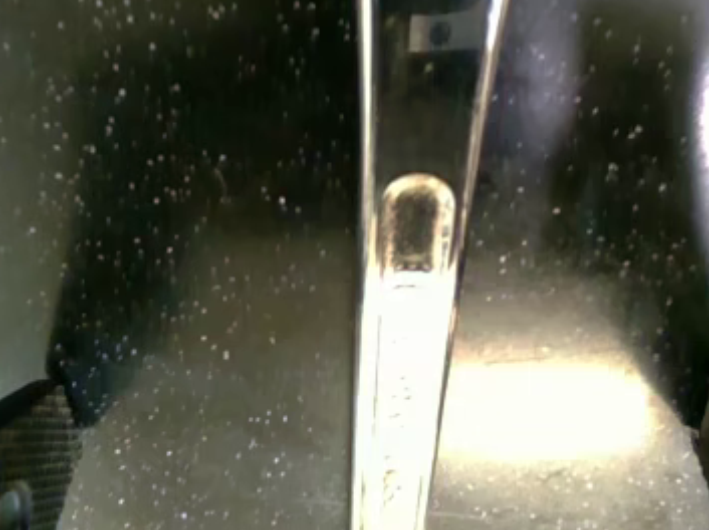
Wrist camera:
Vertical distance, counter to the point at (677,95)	0.000m
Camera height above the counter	0.075m
